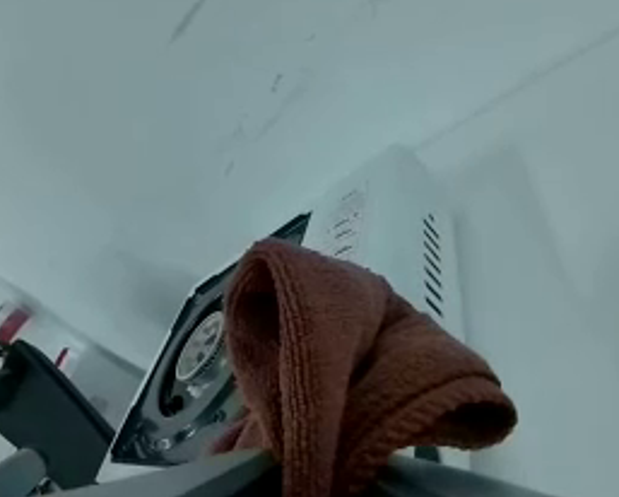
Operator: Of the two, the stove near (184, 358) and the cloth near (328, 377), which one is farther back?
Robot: The stove
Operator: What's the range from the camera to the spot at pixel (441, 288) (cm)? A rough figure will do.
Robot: 21 cm
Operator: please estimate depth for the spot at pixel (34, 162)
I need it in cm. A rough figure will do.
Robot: 62 cm
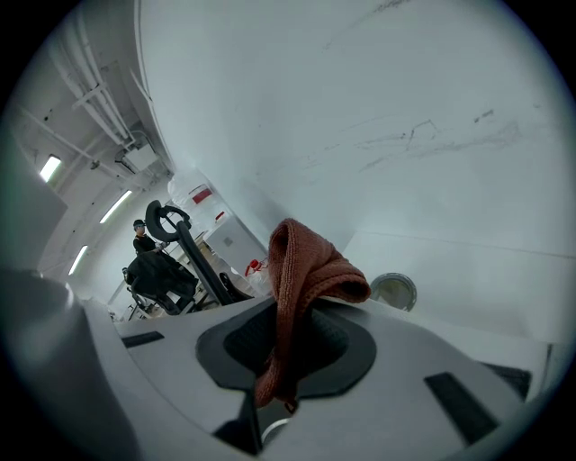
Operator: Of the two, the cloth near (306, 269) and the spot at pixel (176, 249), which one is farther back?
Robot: The spot at pixel (176, 249)
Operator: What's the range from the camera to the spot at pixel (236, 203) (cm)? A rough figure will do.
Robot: 79 cm
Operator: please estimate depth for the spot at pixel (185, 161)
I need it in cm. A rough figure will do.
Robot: 105 cm
